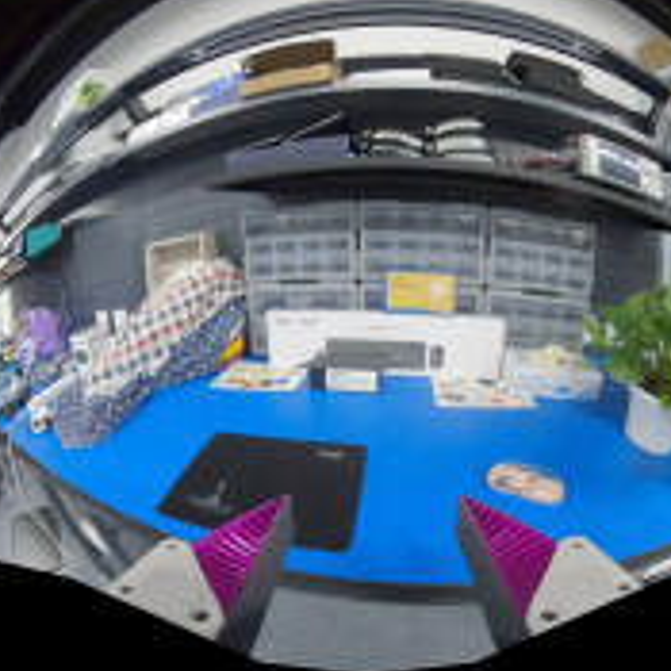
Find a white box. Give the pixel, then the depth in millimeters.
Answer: (x=362, y=339), 739 mm
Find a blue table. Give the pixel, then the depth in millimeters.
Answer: (x=400, y=462), 448 mm
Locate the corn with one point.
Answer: Not in frame.
